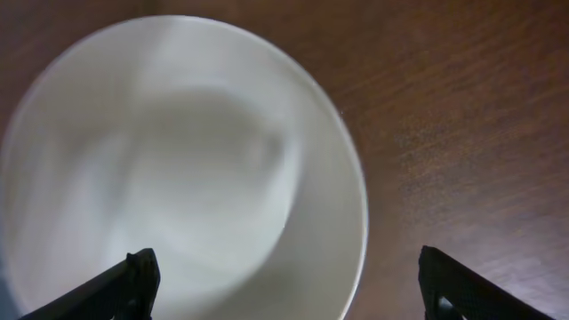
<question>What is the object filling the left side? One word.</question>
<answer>Dish</answer>
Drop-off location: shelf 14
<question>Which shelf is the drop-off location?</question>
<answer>Shelf 14</answer>
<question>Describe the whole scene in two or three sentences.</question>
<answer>A round white dish with a wide rim sits on a dark brown, wood-like surface. It looks empty, and the view is slightly blurry. Two black gripper tips poke in from the bottom edge.</answer>
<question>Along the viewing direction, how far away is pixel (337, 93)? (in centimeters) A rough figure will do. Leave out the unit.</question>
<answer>18</answer>
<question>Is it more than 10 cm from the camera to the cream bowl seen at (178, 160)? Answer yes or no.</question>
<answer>Yes</answer>
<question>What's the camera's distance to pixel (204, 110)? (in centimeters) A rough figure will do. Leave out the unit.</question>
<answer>19</answer>
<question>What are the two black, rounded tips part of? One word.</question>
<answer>Gripper</answer>
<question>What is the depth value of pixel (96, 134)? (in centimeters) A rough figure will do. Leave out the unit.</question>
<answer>19</answer>
